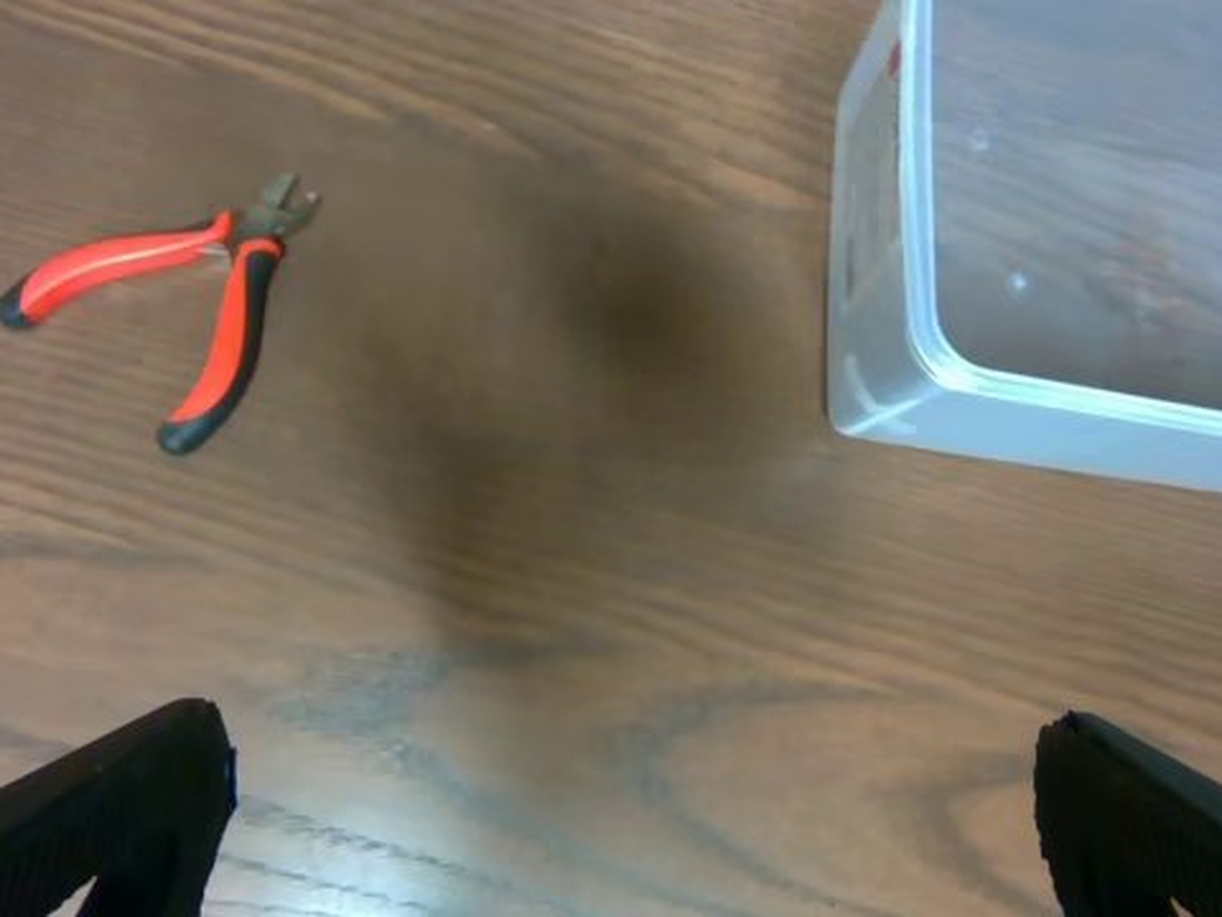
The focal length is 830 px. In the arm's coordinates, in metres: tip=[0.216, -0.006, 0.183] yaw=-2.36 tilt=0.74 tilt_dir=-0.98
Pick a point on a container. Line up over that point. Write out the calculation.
Container: at (1136, 220)
Going straight down, the gripper lands at: (531, 708)
Gap right in the picture ~ 0.264 m
Gap up in the picture ~ 0.213 m
Picture right, in the arm's axes = (cos(yaw), sin(yaw)) = (cos(-2.36), sin(-2.36)) = (-0.710, -0.704)
Picture up, in the arm's axes = (-sin(yaw), cos(yaw)) = (0.704, -0.710)
Move = gap right * picture right + gap up * picture up = 0.264 * (-0.710, -0.704) + 0.213 * (0.704, -0.710) = (-0.037, -0.337) m
New position = tip + move = (0.216, -0.006) + (-0.037, -0.337) = (0.179, -0.343) m
Length of the move = sqrt((-0.037)**2 + (-0.337)**2) = 0.339 m
Lined up before moving (within 0.02 m)? 0.339 >= 0.02, so no
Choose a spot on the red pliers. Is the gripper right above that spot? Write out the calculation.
Red pliers: at (250, 233)
Going straight down, the gripper lands at: (531, 708)
Gap right in the picture ~ -0.110 m
Gap up in the picture ~ 0.165 m
Picture right, in the arm's axes = (cos(yaw), sin(yaw)) = (cos(-2.36), sin(-2.36)) = (-0.710, -0.704)
Picture up, in the arm's axes = (-sin(yaw), cos(yaw)) = (0.704, -0.710)
Move = gap right * picture right + gap up * picture up = -0.110 * (-0.710, -0.704) + 0.165 * (0.704, -0.710) = (0.194, -0.040) m
New position = tip + move = (0.216, -0.006) + (0.194, -0.040) = (0.410, -0.046) m
Length of the move = sqrt(0.194**2 + (-0.040)**2) = 0.198 m
Lined up (within 0.02 m)? 0.198 >= 0.02, so no
